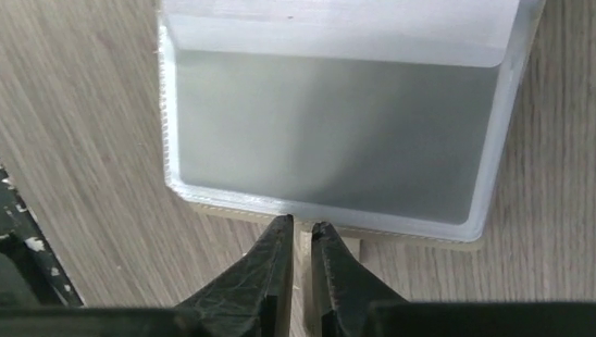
Depth estimate for point (360, 20), please.
=> 113 mm
Determine the distance from point (342, 110) to point (360, 20).
=> 24 mm
What depth would a depth sensor at the camera report for point (575, 189)?
=> 140 mm
If I'm looking through this camera, how far away is point (113, 24)?
=> 150 mm
Work out whether point (495, 281) or point (496, 83) is the more distant one.
=> point (495, 281)
Camera-wise, point (342, 110) or point (417, 273), which is closer?
=> point (342, 110)
How long would a straight line from point (495, 281) to point (417, 273) be?
=> 27 mm
Give an estimate of the distance between point (113, 24) and point (496, 83).
=> 115 mm
